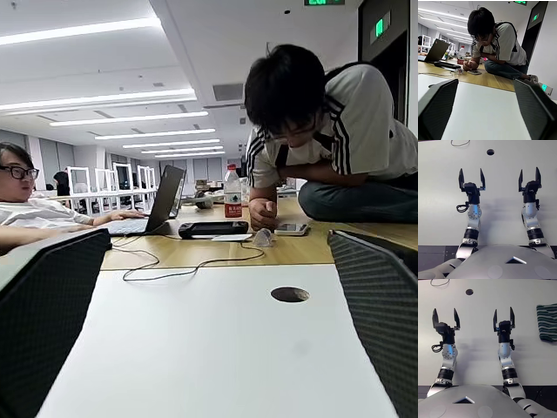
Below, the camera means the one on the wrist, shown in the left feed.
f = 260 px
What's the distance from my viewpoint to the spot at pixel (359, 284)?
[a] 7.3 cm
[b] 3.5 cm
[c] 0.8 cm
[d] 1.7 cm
[a]
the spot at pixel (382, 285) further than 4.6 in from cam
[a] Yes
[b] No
[b]
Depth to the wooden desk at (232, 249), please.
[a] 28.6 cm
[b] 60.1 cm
[b]
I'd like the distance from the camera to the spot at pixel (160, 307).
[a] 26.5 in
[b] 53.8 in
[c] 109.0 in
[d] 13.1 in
[d]
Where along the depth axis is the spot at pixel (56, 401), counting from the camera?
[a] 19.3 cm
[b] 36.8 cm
[a]
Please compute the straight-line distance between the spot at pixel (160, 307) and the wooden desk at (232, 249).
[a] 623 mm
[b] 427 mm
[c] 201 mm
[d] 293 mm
[d]
